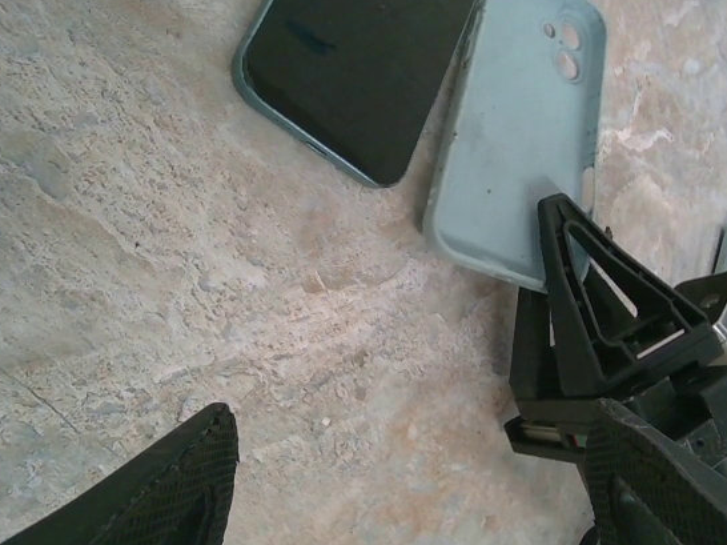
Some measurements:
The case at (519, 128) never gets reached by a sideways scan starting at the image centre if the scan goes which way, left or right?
left
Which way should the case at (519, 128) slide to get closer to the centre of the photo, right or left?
left
